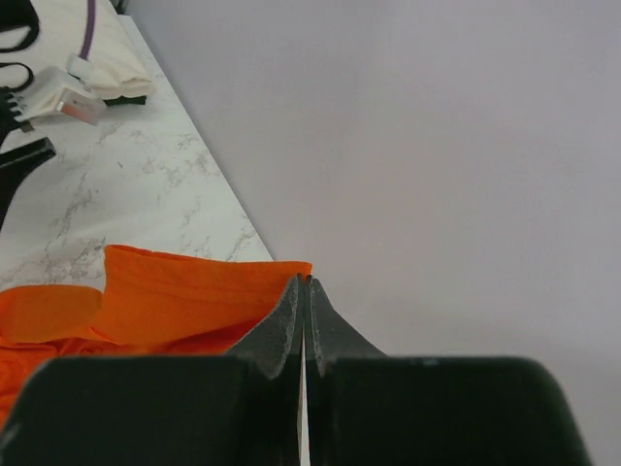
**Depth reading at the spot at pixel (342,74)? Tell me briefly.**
0.510 meters or so.

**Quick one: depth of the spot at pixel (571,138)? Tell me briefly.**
0.382 meters from the camera.

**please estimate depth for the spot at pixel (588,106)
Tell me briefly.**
It's roughly 0.366 meters from the lens.

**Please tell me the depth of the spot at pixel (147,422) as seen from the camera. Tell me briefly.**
Roughly 0.031 meters.

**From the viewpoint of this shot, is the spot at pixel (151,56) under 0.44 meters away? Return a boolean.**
false

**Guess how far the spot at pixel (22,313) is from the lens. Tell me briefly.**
Estimated at 0.427 meters.

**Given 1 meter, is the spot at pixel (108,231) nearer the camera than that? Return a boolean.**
true

